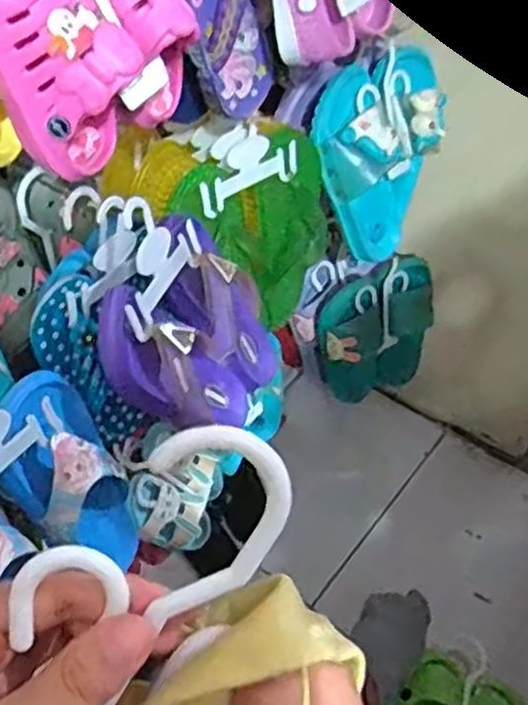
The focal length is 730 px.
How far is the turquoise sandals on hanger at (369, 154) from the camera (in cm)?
79.7
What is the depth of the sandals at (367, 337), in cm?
99.7
